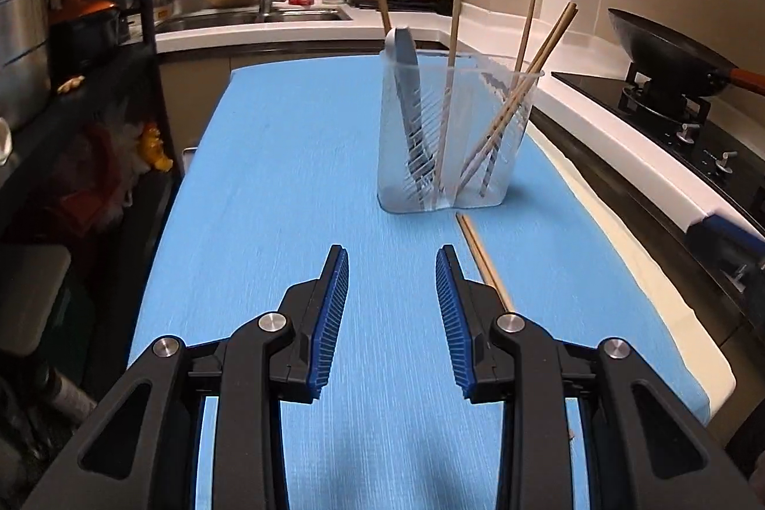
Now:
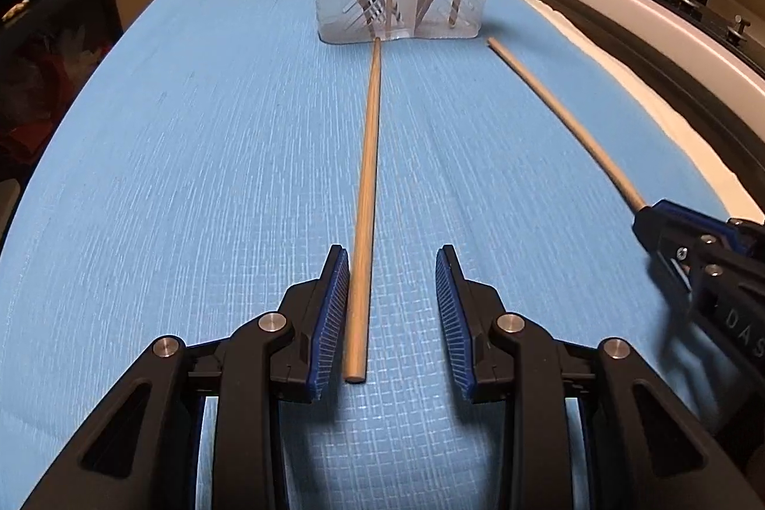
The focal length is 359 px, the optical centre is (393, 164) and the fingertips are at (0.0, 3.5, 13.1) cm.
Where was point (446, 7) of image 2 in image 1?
[479, 181]
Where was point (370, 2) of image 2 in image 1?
[421, 176]
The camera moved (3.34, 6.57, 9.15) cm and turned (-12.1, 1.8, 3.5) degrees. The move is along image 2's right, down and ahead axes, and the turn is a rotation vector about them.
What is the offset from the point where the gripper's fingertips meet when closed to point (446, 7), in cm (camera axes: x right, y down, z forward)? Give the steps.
Same point in image 1: (479, 181)
Lens distortion: too large to triangulate
Depth by eye ≈ 27.3 cm
Right of the camera ≈ 4.3 cm
Down from the camera ≈ -13.0 cm
Offset = (right, down, depth) − fingertips = (4.3, -13.0, 27.3) − (0.0, 3.5, 13.1) = (4.3, -16.5, 14.2) cm
Is that point where the fingertips would close? no
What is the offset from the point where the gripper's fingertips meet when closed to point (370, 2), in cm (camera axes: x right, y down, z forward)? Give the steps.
Same point in image 1: (421, 176)
Lens distortion: too large to triangulate
Depth by eye ≈ 25.6 cm
Right of the camera ≈ -1.8 cm
Down from the camera ≈ -12.5 cm
Offset = (right, down, depth) − fingertips = (-1.8, -12.5, 25.6) − (0.0, 3.5, 13.1) = (-1.8, -16.0, 12.5) cm
Is that point where the fingertips would close? no
